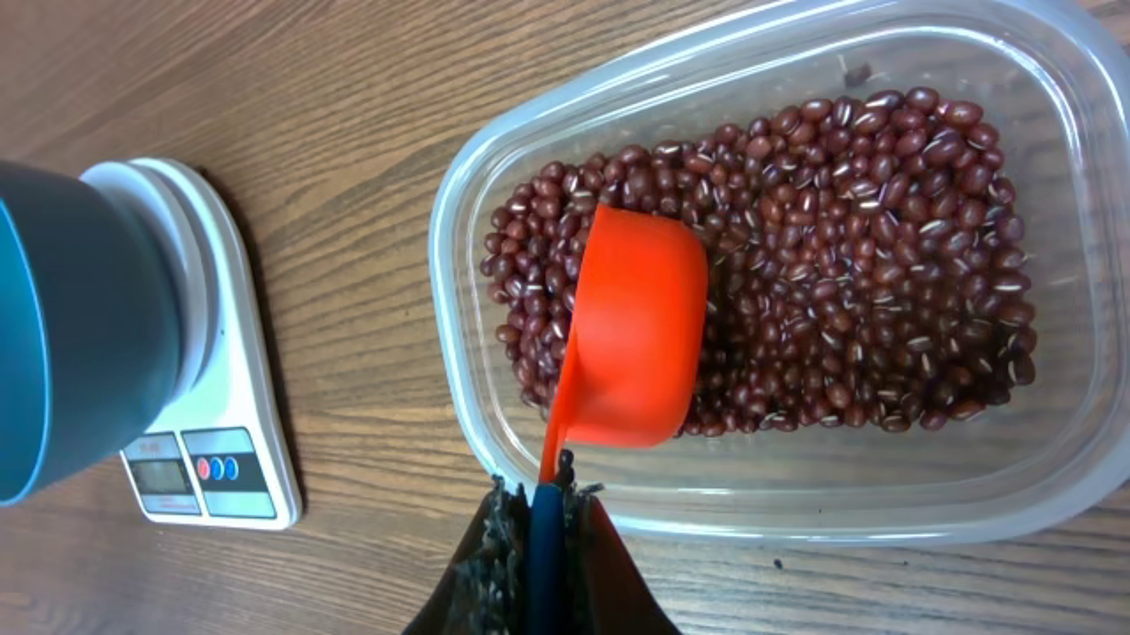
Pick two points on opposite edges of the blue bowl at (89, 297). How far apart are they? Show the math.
Physical size ≈ 13.0 cm
Opposite edges: (90, 187), (90, 464)
Size in the image = 464 - 187 = 277 px
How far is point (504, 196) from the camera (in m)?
0.171
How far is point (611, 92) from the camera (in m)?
0.141
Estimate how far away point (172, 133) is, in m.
0.347
